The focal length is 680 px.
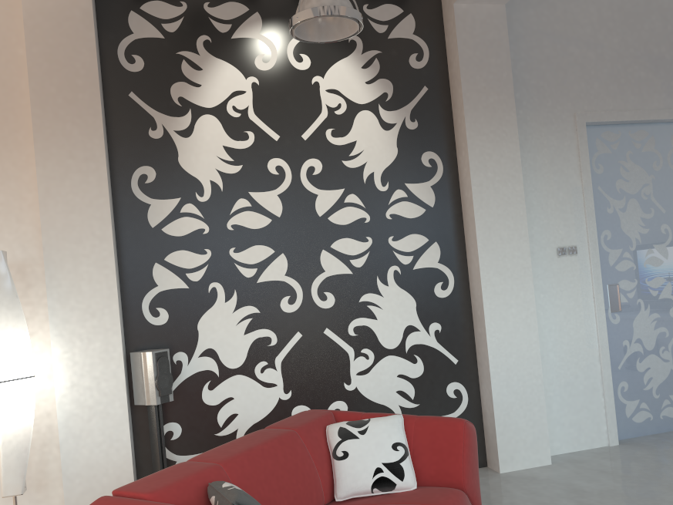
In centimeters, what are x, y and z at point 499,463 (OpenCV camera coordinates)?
(113, 147, 468)

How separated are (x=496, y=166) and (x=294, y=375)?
79.8 inches

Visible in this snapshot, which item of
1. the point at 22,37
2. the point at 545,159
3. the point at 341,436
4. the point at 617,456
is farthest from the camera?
the point at 545,159

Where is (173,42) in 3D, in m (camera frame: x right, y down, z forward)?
(-1.08, -1.39, 4.59)

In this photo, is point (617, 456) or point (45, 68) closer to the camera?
point (45, 68)

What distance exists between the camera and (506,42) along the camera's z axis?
4.91 meters

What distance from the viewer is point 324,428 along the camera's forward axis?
137 inches

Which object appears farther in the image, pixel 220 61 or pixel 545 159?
pixel 545 159

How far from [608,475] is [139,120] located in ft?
12.6

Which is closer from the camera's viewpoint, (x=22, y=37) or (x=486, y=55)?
(x=22, y=37)

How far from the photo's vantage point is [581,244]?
516 centimetres

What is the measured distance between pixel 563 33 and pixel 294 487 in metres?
4.01

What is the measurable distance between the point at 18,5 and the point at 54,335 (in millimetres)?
2094

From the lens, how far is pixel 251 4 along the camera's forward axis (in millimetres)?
4724

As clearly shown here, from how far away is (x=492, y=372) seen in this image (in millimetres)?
4712

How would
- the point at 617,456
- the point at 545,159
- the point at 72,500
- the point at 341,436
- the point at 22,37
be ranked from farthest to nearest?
the point at 545,159, the point at 617,456, the point at 22,37, the point at 72,500, the point at 341,436

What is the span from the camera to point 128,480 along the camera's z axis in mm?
4148

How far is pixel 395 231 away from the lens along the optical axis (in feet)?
15.9

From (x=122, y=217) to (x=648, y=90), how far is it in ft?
13.4

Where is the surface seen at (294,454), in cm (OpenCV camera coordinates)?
(-19, 94, 317)

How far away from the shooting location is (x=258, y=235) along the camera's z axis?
4.63m

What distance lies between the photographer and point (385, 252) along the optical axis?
4.81 m

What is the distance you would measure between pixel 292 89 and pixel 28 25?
1.66 meters
